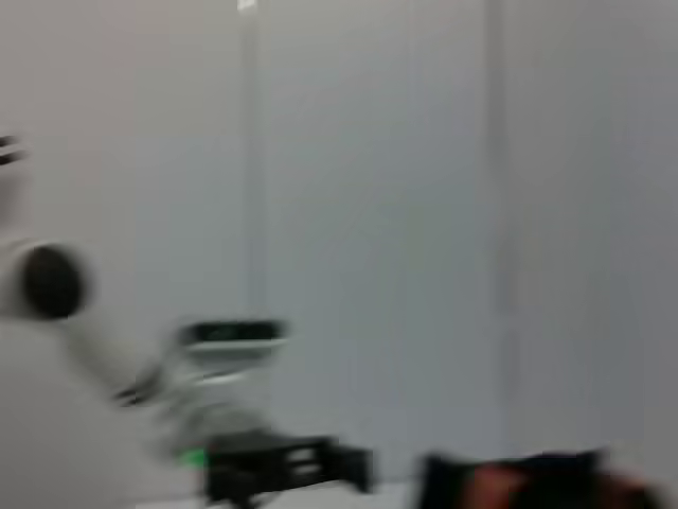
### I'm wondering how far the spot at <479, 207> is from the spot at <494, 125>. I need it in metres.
0.131

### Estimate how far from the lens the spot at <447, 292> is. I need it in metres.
0.979

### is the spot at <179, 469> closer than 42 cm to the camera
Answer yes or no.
No.

